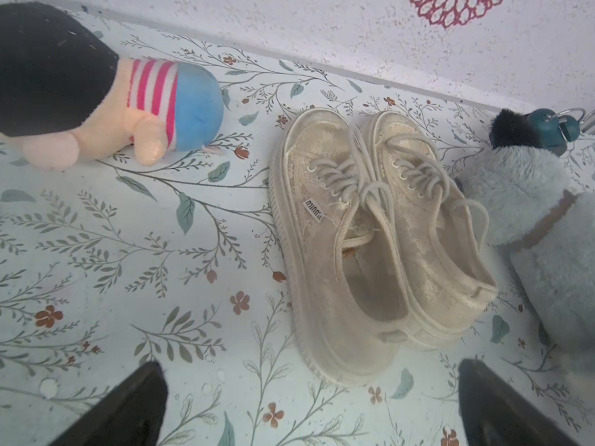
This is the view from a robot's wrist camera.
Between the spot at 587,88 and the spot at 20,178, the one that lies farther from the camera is the spot at 587,88.
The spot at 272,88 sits 0.381 meters from the camera.
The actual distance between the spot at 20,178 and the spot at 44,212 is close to 0.037 meters.
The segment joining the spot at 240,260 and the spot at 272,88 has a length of 0.218 meters.
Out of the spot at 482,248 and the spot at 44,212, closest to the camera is the spot at 44,212.
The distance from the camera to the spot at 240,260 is 0.273 meters.
